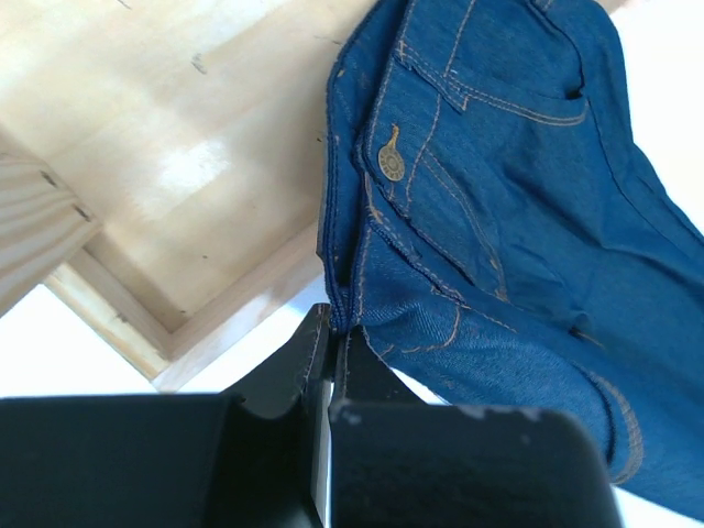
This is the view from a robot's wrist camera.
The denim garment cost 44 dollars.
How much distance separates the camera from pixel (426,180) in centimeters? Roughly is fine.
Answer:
27
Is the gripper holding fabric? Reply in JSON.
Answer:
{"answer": "yes"}
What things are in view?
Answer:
Blue jeans, a wooden box, black gripper jaws
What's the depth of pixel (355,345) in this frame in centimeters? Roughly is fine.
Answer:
10
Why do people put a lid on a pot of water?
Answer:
A lid keeps heat in, so the water boils sooner.
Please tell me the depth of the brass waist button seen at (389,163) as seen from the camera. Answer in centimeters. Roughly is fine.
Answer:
25
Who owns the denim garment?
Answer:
The photo can't tell me who owns it.
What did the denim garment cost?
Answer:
44 dollars
